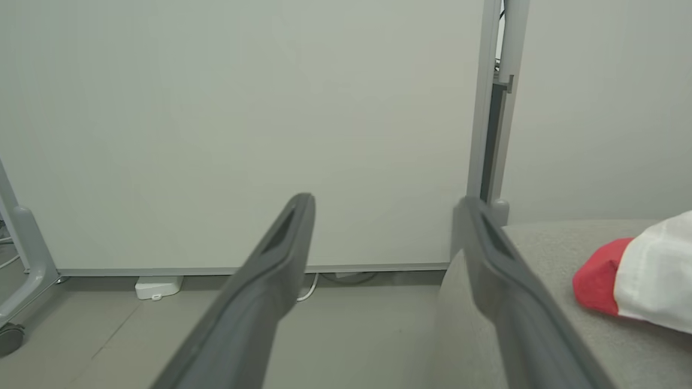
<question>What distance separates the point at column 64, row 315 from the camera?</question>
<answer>Roughly 89 cm</answer>
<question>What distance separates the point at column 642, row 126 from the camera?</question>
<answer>Roughly 66 cm</answer>
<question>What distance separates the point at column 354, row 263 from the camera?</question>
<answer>Roughly 86 cm</answer>
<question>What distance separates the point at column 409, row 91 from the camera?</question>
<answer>Roughly 68 cm</answer>
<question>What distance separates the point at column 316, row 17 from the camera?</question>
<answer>Roughly 64 cm</answer>
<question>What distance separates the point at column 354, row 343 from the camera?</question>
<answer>Roughly 75 cm</answer>
